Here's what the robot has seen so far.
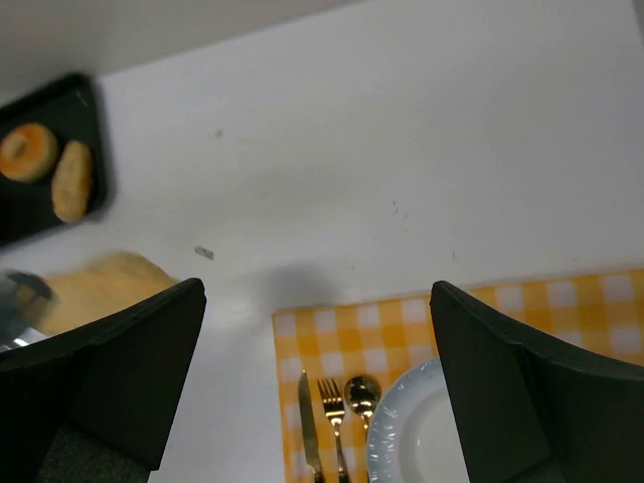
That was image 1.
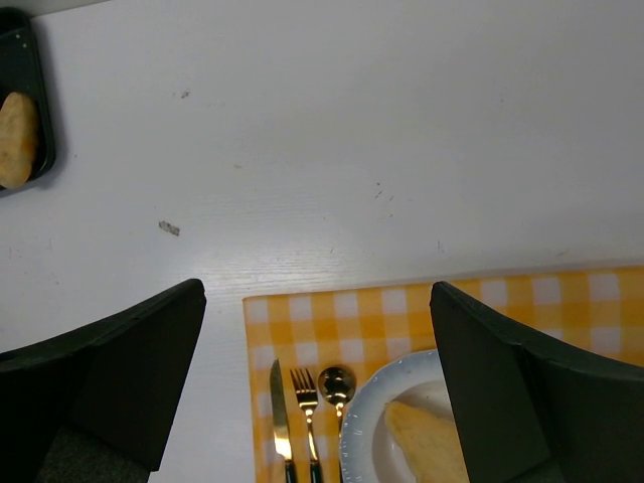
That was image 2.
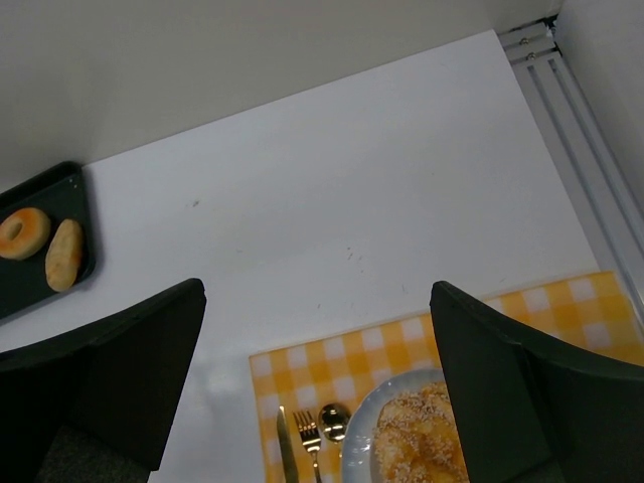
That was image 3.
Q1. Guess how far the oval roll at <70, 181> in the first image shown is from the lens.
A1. 55.1 centimeters

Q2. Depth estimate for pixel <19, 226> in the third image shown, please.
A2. 67.3 centimeters

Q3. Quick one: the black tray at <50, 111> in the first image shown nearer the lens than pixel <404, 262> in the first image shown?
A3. no

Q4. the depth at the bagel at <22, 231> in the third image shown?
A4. 66.5 centimeters

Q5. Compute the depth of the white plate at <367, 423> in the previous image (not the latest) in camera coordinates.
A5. 39.0 centimeters

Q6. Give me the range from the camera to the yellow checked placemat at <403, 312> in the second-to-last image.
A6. 40.8 centimeters

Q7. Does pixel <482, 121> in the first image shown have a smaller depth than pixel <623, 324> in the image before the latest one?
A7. no

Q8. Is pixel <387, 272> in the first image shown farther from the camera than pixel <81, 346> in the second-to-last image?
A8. yes

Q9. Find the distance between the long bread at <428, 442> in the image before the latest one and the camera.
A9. 36.1 centimeters

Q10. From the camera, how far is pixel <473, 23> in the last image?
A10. 58.0 centimeters

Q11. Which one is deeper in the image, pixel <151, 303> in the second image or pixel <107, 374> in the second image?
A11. pixel <151, 303> in the second image

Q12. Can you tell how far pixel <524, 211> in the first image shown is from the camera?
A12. 43.3 centimeters

